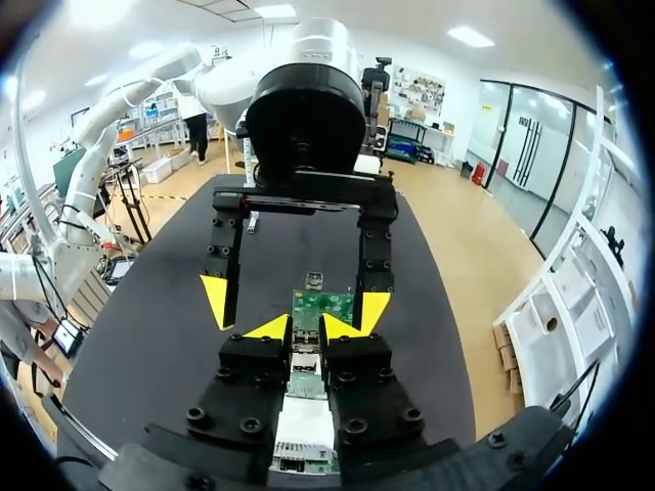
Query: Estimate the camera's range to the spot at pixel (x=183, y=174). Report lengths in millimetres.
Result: Close to 2605 mm.
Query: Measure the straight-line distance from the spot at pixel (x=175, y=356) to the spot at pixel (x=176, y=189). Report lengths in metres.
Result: It's about 2.618 m.
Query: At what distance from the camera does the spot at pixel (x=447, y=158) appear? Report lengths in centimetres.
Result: I'd say 372.3 cm.
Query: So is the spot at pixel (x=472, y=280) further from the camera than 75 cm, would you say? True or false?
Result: True.
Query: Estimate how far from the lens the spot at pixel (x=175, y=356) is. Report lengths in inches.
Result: Somewhere near 9.4 in.
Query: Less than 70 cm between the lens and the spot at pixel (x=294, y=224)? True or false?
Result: True.
